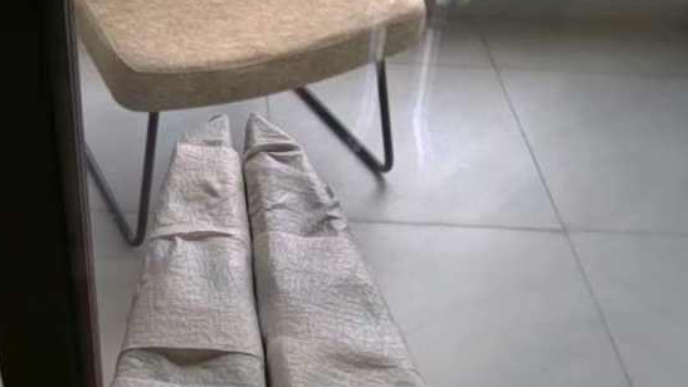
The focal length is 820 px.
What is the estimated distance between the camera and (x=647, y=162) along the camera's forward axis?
172.3 cm

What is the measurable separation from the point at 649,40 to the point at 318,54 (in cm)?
100.7

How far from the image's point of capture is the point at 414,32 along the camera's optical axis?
52.49 inches

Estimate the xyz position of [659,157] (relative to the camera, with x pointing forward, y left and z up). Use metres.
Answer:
(1.740, -0.590, 0.064)

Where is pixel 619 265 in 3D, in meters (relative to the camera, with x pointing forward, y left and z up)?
(1.532, -0.458, -0.129)

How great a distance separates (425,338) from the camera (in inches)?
53.27

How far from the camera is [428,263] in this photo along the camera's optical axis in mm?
1462

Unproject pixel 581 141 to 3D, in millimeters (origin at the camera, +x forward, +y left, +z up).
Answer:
(1735, -450, 96)

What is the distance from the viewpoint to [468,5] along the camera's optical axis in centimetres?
198.5

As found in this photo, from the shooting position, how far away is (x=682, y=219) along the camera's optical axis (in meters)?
1.634

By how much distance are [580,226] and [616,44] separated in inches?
22.60

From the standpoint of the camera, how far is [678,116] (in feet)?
6.006

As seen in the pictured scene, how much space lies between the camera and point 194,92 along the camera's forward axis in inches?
47.13

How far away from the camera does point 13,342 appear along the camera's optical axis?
2.291ft
